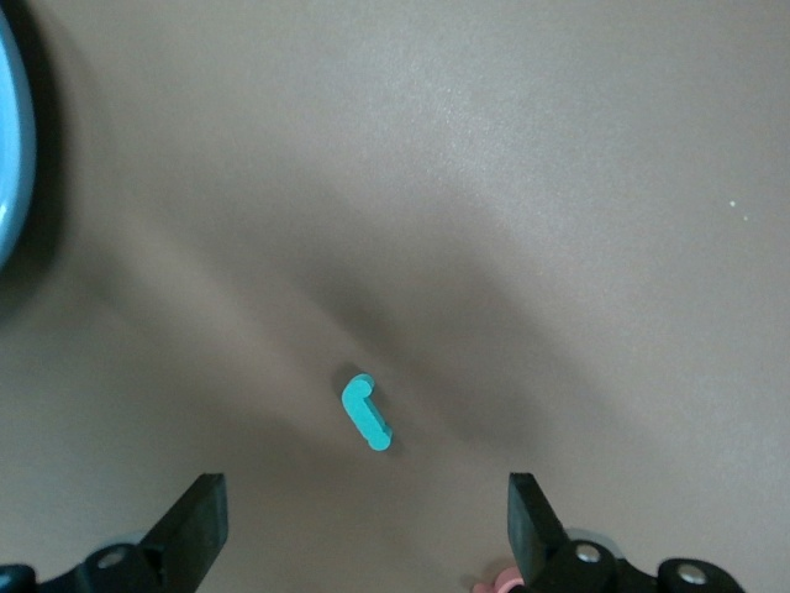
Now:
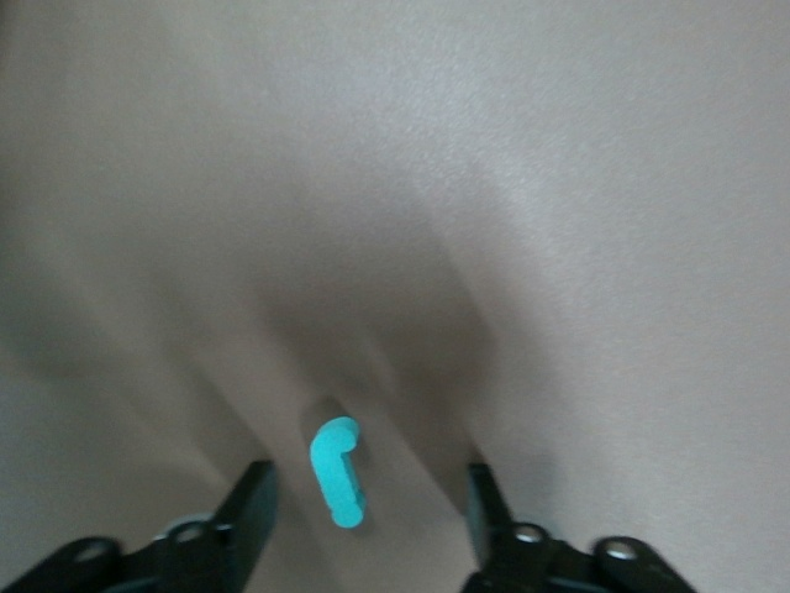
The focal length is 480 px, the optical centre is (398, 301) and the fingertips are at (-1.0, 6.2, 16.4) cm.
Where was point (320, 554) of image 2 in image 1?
[360, 468]
